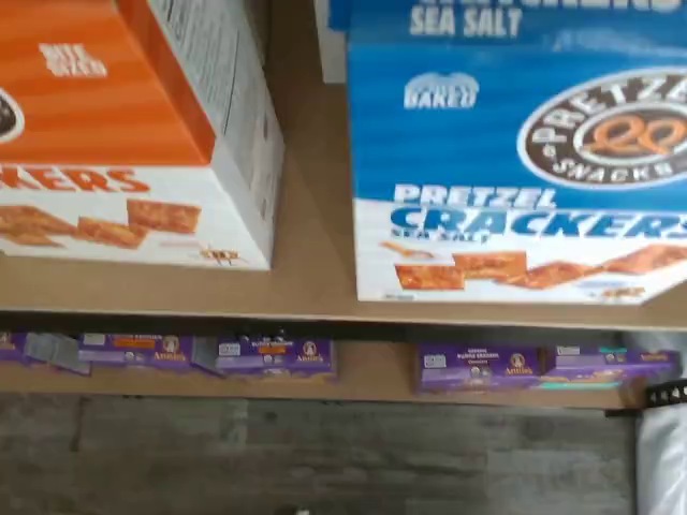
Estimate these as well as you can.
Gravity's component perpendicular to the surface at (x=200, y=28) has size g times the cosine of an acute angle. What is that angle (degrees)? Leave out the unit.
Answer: 89
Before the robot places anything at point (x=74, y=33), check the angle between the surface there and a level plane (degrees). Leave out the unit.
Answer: 88
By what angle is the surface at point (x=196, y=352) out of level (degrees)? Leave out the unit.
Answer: 84
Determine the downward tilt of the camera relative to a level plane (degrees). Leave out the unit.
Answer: 75
